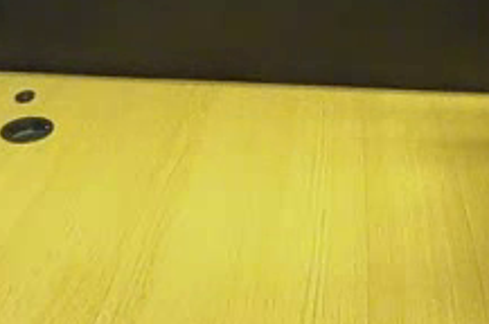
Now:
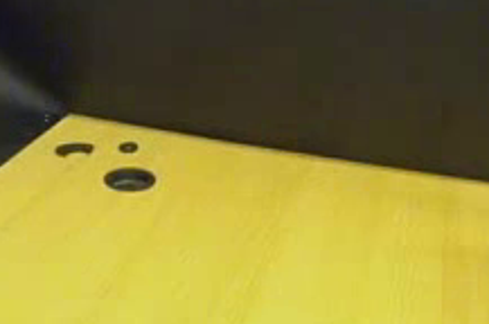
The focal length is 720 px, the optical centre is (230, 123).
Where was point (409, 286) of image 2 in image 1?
[330, 212]
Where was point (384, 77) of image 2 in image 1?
out of view
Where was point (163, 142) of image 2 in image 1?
[60, 87]
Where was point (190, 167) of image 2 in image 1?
[89, 109]
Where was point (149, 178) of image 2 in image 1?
[48, 126]
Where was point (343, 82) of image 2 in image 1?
[235, 3]
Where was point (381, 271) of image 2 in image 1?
[299, 198]
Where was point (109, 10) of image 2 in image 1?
out of view
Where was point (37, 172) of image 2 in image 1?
out of view
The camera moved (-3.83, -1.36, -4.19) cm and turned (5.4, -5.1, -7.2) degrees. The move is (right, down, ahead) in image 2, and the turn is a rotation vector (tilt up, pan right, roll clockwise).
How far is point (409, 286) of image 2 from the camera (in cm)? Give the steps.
Match in image 1: (330, 212)
Lens distortion: too large to triangulate
Estimated depth ≈ 61.6 cm
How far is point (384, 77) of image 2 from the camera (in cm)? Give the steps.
Match in image 1: out of view, so can't triangulate
Estimated depth ≈ 73.4 cm
